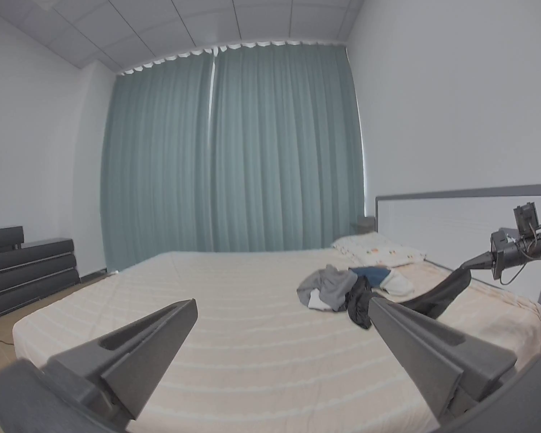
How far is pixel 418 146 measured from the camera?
3.182ft

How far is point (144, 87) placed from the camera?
193.2 centimetres

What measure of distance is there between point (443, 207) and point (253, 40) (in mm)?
2664

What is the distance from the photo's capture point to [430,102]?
77.9 cm

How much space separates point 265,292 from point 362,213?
157.0 cm

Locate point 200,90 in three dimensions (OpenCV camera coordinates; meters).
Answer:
(-0.861, -1.496, 1.903)

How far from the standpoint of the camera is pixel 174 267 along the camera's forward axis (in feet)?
3.982

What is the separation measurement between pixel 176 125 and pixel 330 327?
2.377m

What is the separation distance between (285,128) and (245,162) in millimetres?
570

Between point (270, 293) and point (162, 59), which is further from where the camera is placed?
point (162, 59)

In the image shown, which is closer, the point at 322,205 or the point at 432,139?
the point at 432,139

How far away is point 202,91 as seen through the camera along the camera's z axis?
1902 mm

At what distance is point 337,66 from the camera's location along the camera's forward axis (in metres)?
1.812

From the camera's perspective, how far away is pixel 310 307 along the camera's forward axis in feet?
2.207

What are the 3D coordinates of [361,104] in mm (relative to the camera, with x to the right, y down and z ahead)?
(992, -1225, 1716)

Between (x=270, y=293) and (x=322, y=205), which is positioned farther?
(x=322, y=205)

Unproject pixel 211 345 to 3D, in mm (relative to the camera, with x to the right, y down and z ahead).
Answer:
(-181, 386, 486)

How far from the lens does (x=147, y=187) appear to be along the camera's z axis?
78.29 inches

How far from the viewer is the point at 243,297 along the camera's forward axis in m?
0.812

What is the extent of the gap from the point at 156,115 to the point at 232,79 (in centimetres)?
104.2

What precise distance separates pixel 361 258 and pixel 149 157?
240.8 cm
